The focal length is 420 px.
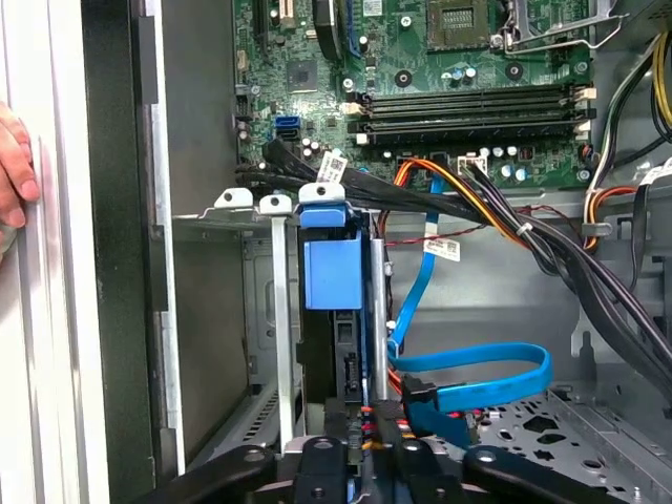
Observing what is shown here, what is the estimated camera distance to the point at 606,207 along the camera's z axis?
25.6 centimetres

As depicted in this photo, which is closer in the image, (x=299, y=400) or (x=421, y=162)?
(x=299, y=400)

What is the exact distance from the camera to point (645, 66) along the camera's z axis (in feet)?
0.867

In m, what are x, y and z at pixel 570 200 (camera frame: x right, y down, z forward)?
(0.166, -0.040, 0.290)

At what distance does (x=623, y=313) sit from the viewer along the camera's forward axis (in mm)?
222

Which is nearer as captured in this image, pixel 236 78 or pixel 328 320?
pixel 328 320

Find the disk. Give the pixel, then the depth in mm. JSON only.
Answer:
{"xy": [335, 274], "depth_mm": 158}

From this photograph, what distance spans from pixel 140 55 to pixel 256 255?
0.184 meters

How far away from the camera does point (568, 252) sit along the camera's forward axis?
221 millimetres

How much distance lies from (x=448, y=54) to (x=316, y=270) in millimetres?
213

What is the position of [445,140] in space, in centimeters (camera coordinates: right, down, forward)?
(7.6, -7.8, 28.0)

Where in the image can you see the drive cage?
[269, 305]

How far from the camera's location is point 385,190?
0.229 metres

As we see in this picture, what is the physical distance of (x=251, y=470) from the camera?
0.100 metres

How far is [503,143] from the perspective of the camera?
0.280 metres

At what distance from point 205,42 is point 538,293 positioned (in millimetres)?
279

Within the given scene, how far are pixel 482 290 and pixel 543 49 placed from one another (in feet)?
0.551

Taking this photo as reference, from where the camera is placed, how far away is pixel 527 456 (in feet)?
0.725

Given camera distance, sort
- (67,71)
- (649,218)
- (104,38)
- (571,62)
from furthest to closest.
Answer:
(67,71), (571,62), (649,218), (104,38)
